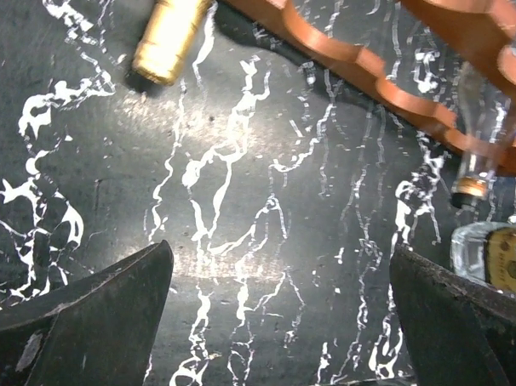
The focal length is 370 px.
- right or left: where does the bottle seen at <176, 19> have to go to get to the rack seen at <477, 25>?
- right
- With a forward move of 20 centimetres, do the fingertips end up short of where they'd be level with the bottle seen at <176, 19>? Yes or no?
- no
